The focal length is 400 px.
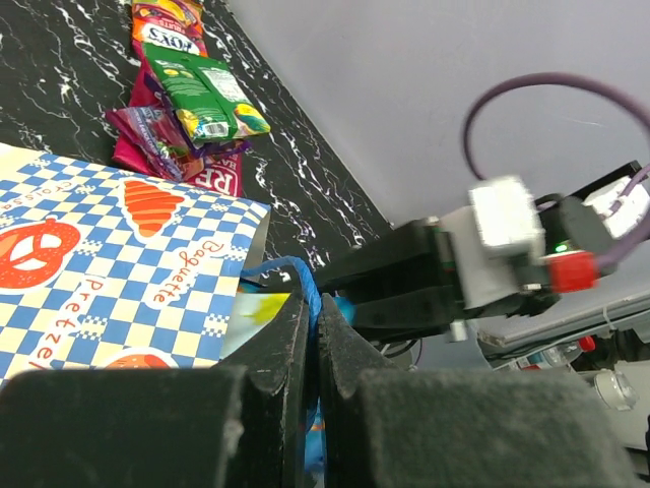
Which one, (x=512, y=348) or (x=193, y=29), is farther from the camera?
(x=512, y=348)

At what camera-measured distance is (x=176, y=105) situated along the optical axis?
0.509 meters

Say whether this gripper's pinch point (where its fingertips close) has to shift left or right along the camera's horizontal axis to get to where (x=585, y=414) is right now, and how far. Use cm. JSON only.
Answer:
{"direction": "right", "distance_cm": 2.3}

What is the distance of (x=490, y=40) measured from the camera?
0.670 meters

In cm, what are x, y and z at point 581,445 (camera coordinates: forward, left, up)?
(2.9, -2.0, -1.5)

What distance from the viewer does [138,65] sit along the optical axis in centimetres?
64.0

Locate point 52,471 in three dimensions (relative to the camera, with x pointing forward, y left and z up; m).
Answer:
(0.029, 0.019, -0.016)

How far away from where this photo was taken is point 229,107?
1.779 ft

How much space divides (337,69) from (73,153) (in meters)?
0.556

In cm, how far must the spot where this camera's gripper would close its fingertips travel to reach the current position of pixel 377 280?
12.1

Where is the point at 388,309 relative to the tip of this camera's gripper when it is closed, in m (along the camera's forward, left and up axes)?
(0.097, -0.045, -0.020)

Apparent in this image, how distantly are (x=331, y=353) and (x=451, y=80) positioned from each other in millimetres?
762

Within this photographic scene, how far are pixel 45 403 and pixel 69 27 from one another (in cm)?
74.4

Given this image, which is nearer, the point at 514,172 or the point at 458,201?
the point at 514,172

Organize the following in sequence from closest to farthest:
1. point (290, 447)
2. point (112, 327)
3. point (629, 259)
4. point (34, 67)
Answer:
1. point (290, 447)
2. point (112, 327)
3. point (34, 67)
4. point (629, 259)

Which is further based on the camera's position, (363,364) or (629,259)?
(629,259)

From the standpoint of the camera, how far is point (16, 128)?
0.473 m

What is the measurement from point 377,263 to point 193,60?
1.585 ft

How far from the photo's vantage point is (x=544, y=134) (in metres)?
0.683

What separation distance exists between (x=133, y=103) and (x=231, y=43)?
13.61 inches

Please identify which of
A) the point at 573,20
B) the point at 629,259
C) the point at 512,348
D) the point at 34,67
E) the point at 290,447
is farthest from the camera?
the point at 512,348

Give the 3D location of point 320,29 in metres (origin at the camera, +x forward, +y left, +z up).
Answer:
(0.835, -0.005, 0.458)

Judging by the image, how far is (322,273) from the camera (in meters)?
0.264

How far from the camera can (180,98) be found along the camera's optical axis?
507mm

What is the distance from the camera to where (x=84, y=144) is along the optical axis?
20.36 inches

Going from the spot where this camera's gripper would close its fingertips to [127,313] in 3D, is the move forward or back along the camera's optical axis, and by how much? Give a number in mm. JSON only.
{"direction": "forward", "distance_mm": 52}

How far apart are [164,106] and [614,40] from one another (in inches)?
26.24
